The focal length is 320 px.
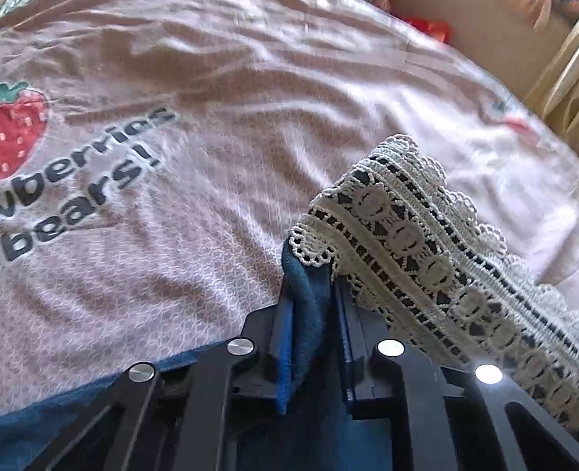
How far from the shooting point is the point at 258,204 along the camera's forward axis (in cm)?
15.7

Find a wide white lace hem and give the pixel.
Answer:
[427, 249]

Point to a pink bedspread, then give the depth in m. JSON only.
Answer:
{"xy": [222, 60], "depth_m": 0.205}

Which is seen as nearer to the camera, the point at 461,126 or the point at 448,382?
the point at 448,382

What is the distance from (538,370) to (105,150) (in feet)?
0.767

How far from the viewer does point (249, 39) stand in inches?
9.08

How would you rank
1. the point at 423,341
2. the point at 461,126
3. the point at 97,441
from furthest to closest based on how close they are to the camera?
the point at 461,126
the point at 423,341
the point at 97,441

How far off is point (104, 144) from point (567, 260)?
1.096 ft

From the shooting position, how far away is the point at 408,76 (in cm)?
24.7

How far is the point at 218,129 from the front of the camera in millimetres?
183

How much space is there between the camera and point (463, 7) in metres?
1.025

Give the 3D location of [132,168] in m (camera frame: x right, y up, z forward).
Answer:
(-0.086, 0.034, 0.157)

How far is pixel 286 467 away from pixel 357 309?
65 millimetres

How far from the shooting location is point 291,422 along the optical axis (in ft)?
0.338

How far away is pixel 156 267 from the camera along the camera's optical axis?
0.431 feet

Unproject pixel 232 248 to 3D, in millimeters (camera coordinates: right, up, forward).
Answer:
(-26, -6, 143)

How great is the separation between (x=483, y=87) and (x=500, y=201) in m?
0.187

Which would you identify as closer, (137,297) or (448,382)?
(448,382)

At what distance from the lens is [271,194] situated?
0.531 ft
